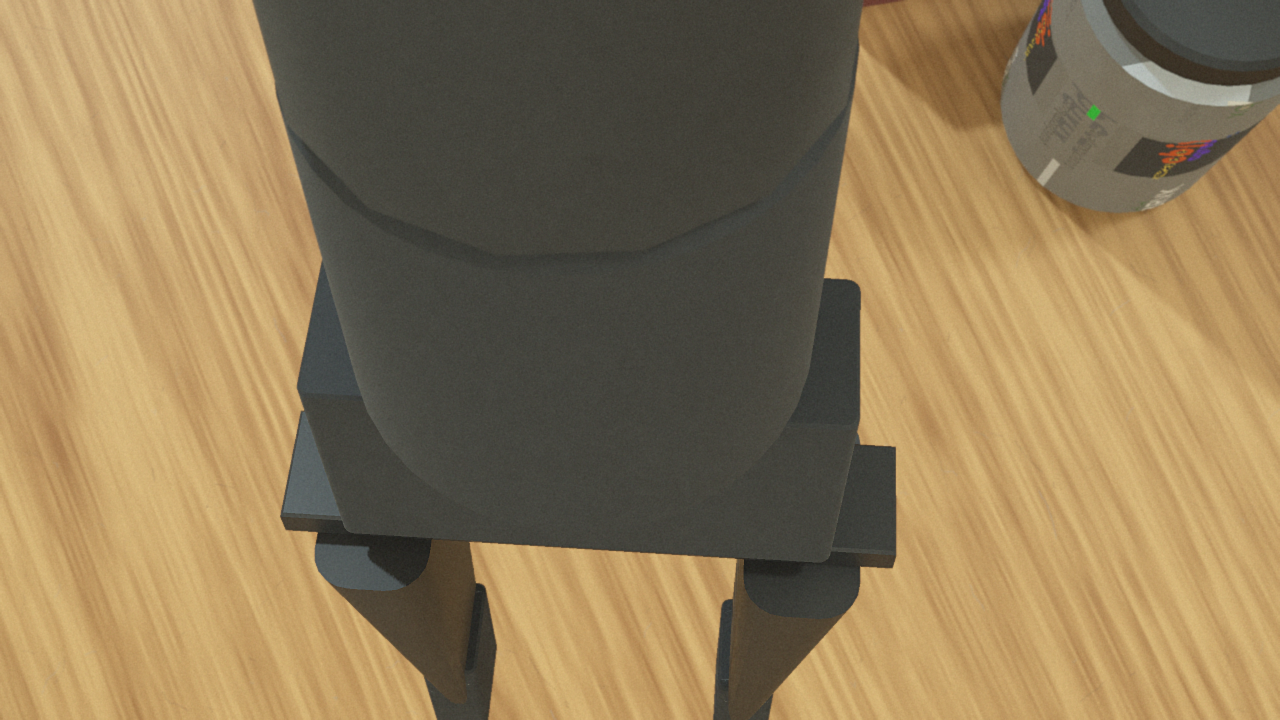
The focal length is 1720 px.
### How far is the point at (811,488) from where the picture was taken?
It's about 24.4 centimeters away.

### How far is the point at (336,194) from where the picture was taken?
It's about 17.2 centimeters away.

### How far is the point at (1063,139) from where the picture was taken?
It's about 52.3 centimeters away.

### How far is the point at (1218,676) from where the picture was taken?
It's about 53.7 centimeters away.

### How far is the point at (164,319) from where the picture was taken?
It's about 56.1 centimeters away.

